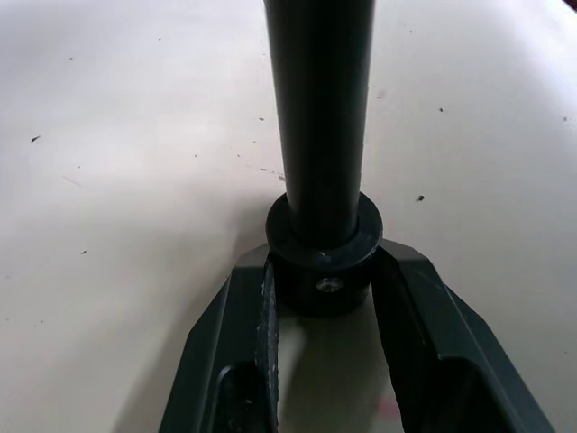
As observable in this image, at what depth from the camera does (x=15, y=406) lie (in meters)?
0.082

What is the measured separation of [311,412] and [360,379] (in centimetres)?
1.4

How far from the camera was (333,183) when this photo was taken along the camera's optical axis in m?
0.068

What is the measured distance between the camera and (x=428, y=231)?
4.40 inches

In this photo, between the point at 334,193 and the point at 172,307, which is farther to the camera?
the point at 172,307

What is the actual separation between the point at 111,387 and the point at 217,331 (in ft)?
0.139

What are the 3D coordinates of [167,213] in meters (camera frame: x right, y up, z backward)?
(-0.040, 0.000, -0.116)

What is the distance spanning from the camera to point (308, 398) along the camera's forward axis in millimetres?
83

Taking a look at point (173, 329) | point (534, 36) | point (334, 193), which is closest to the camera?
point (334, 193)

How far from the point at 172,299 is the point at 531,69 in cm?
19.4

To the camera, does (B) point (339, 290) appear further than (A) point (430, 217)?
No

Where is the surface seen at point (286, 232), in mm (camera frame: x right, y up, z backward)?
(-1, -4, -82)

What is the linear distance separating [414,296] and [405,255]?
0.041ft

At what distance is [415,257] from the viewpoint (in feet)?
0.249

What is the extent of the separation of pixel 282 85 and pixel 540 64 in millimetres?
182

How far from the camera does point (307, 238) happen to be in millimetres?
78

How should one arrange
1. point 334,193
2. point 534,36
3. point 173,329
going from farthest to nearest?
1. point 534,36
2. point 173,329
3. point 334,193

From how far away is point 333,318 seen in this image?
93 mm

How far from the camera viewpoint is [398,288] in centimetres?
7.1

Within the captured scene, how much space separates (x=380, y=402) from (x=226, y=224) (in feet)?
0.216

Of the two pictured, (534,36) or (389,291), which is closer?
(389,291)

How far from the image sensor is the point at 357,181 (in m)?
0.072

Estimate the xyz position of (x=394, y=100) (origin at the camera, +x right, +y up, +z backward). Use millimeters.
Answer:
(46, 51, -159)
